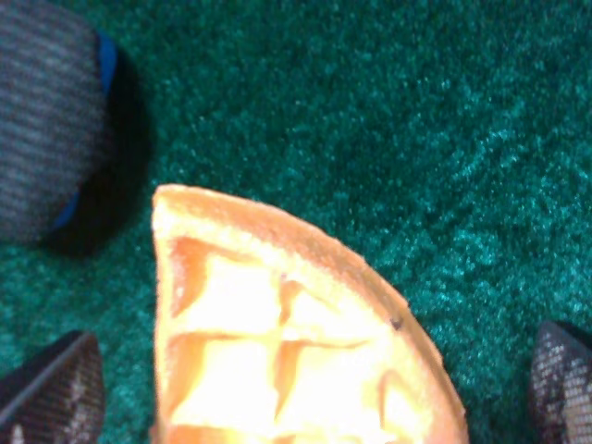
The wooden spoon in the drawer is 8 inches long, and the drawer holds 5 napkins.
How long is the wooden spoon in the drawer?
The wooden spoon is 8 inches long.

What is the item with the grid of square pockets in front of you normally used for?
It is normally eaten as food, though a toy version would be for pretend play.

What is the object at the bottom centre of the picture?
It looks like a wedge-shaped piece of waffle.

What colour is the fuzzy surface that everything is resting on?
The fuzzy surface is dark green.

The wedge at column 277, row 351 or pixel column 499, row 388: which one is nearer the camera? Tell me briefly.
the wedge at column 277, row 351

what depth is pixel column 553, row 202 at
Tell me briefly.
Approximately 15.6 cm.

